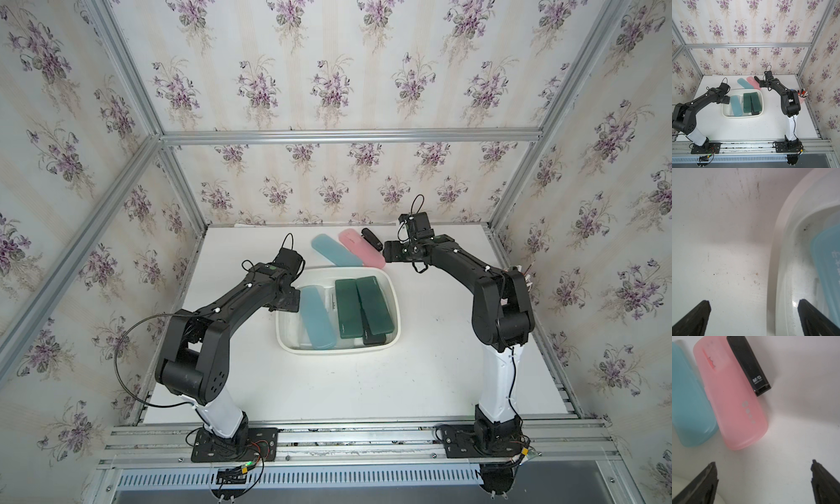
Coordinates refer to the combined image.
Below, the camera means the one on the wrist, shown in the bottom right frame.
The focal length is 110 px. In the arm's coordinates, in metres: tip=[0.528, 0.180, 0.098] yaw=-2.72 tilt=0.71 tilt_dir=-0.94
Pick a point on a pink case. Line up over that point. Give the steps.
Pink case: pixel (730, 390)
Going straight down, the gripper lands at: (774, 452)
Error right in the picture ≈ -0.074 m
Error up in the picture ≈ 0.092 m
Picture right, in the arm's axes = (cos(yaw), sin(yaw)) = (cos(-2.72), sin(-2.72)) = (-0.912, -0.409)
Picture up, in the arm's axes = (-sin(yaw), cos(yaw)) = (0.409, -0.912)
Move = error right * picture right + error up * picture up = -0.074 * (-0.912, -0.409) + 0.092 * (0.409, -0.912) = (0.105, -0.054) m
Target = tip + move = (0.528, 0.180) + (0.105, -0.054) = (0.633, 0.126) m
Distance to move = sqrt(0.105^2 + (-0.054)^2) = 0.118 m
Already lined up (within 0.02 m)? 0.118 >= 0.02, so no
